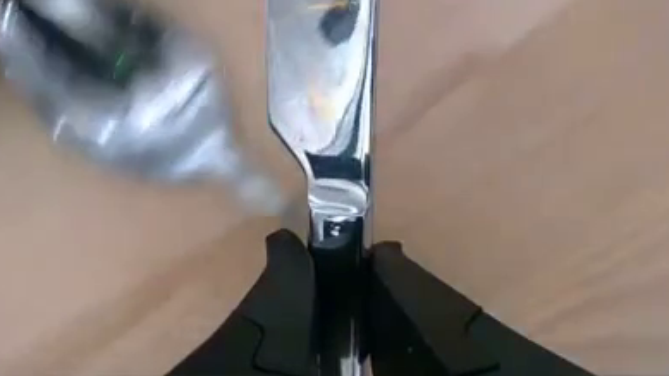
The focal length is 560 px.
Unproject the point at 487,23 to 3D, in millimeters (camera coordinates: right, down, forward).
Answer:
(37, -40, 138)

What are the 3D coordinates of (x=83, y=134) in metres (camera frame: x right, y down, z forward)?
(-0.057, -0.012, 0.122)

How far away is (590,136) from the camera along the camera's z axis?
14.0cm

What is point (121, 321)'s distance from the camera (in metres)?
0.133

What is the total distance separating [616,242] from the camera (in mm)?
140

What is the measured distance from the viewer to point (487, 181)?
0.138 m

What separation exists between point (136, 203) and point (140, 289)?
0.069ft

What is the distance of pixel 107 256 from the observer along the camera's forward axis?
133 mm

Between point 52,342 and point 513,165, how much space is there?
12.1 cm

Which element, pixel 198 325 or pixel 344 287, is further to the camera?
pixel 198 325

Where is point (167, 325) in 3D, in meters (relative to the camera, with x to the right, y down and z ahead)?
(-0.041, 0.034, 0.134)

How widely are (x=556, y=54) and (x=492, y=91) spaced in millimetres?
18

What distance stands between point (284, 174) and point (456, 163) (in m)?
0.042

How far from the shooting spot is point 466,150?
138 mm

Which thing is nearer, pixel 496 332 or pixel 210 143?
pixel 496 332

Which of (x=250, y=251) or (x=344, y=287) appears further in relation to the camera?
(x=250, y=251)

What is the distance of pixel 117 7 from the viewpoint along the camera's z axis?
0.124 meters

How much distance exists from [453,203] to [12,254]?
0.358 ft

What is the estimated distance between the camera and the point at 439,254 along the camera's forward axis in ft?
0.452

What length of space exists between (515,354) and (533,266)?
0.251 ft

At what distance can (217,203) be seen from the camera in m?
0.135
